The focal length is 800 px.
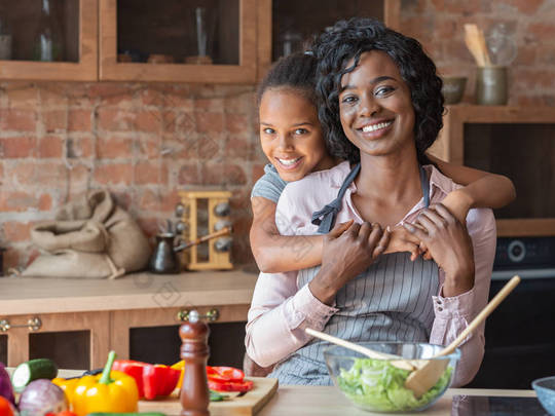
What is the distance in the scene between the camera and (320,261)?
5.47 feet

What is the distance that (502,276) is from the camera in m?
3.18

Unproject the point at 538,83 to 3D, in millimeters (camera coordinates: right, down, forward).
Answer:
(1240, -592, 3843)

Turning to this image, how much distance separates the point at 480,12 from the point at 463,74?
312 millimetres

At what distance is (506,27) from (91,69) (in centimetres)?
198

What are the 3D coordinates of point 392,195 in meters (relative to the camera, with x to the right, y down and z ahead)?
(0.26, -0.03, 1.79)

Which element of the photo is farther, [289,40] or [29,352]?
[289,40]

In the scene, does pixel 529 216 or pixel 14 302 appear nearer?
pixel 14 302

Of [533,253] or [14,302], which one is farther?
[533,253]

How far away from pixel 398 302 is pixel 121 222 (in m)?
1.83

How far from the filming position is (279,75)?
203cm

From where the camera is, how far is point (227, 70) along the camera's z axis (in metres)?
3.10

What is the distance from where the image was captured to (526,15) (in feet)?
12.6

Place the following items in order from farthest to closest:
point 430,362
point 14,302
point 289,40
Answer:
point 289,40
point 14,302
point 430,362

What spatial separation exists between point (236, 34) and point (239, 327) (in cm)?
113

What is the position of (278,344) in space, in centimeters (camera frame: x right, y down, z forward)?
(0, 29, 169)

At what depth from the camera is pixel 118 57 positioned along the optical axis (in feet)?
9.79

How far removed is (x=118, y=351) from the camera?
279 cm

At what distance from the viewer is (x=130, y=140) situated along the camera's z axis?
11.2 feet

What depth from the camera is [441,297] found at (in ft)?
5.36

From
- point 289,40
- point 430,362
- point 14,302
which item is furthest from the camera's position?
point 289,40

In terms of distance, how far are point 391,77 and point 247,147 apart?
1.90 meters

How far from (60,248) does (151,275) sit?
1.23ft
